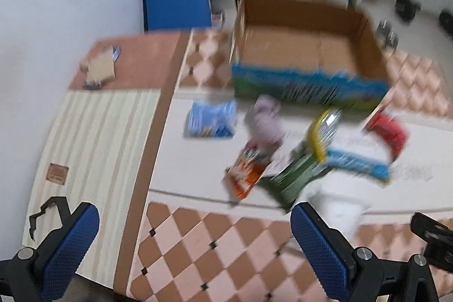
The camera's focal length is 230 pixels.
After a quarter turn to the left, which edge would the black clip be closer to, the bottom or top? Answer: bottom
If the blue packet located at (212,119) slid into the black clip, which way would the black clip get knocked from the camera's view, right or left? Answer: left
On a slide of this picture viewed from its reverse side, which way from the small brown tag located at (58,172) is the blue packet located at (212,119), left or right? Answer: left
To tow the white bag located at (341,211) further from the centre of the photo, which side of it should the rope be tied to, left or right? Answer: right
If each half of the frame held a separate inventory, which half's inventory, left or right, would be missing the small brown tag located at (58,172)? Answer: right
